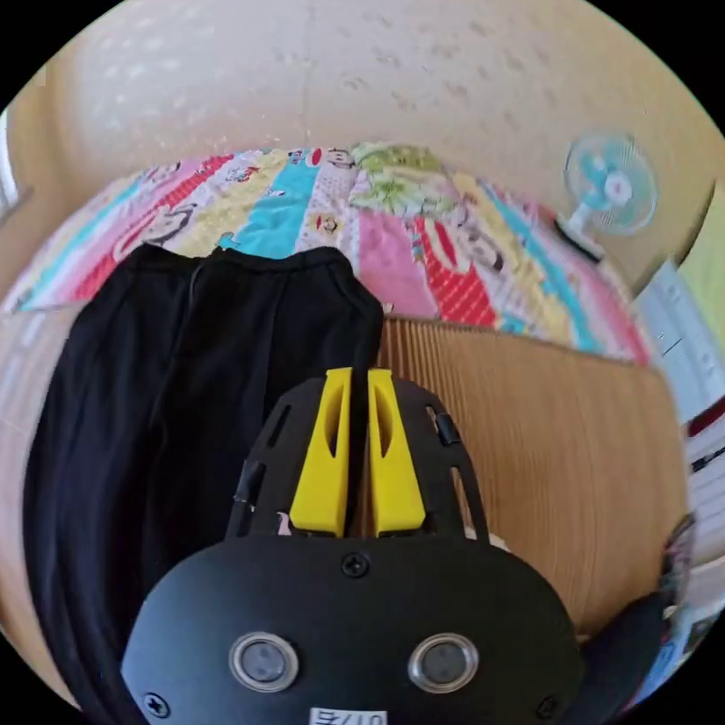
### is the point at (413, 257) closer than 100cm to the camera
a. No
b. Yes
b

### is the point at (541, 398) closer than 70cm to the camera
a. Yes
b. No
a

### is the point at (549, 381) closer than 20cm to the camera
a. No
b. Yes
a

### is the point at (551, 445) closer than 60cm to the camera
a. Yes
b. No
a

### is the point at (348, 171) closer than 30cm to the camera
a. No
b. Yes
a

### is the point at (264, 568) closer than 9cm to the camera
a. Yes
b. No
a

